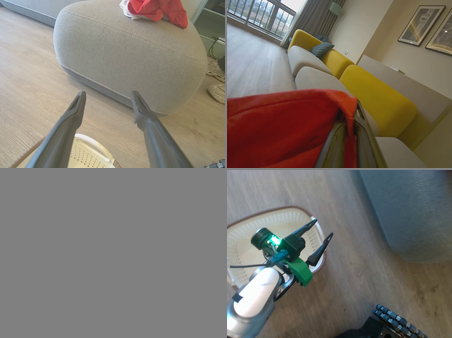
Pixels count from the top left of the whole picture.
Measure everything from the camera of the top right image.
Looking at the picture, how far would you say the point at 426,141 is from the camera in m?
1.097

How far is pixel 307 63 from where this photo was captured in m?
1.644

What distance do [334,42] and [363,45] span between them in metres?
1.201

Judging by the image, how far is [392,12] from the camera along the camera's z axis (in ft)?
6.322

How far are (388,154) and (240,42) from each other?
265.1 cm

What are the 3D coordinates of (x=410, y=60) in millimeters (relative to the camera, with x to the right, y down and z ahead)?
(1032, -345, 1577)

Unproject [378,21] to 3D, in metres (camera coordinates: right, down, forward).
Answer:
(0.693, -1.125, 1.983)

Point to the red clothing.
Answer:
(270, 132)

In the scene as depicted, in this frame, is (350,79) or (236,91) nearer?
(236,91)

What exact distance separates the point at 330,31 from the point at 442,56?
2.953m

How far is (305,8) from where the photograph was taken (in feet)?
9.819

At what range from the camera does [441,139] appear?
1.015 meters

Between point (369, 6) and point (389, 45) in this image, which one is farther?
point (369, 6)

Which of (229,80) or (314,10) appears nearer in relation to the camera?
(229,80)

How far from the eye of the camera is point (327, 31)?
3.434 metres

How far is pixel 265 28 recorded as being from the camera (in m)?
3.097

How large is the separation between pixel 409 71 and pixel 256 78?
1.933 meters

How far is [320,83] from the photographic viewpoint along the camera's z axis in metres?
1.161
